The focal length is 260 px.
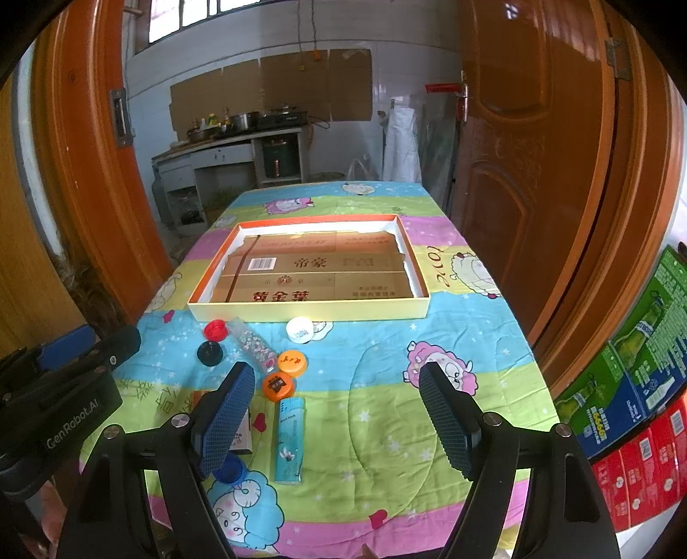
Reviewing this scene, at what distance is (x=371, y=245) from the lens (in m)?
0.429

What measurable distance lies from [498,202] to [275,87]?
6.381ft

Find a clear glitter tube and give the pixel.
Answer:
(253, 346)

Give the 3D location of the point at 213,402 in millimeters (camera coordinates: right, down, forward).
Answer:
(-45, 39, 82)

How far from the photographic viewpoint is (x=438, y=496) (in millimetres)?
157

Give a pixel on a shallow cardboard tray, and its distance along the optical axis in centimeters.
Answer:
(309, 311), 29.9 centimeters

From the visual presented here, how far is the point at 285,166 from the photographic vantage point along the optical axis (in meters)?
1.711

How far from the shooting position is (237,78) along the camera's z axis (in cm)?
153.8

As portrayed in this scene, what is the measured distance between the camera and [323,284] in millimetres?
361

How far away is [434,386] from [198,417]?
88mm

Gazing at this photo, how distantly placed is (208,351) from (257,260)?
0.595 feet

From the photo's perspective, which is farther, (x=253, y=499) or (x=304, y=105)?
(x=304, y=105)

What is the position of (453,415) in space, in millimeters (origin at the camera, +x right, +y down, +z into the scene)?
(39, 40, 77)

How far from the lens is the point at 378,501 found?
0.160 m

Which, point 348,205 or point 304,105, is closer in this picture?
point 348,205

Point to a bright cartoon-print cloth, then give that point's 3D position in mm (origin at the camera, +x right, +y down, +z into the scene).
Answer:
(387,344), at (52, 54, 282)

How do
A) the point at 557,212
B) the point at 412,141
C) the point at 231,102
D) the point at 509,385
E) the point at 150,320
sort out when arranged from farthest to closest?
the point at 231,102 → the point at 412,141 → the point at 557,212 → the point at 150,320 → the point at 509,385

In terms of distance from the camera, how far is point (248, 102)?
169.4cm

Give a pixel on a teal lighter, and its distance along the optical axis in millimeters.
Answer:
[290, 439], 198 millimeters

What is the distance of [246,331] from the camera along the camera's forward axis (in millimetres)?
283

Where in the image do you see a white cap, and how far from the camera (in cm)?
[299, 329], 30.1 cm

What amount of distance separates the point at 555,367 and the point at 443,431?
665 millimetres
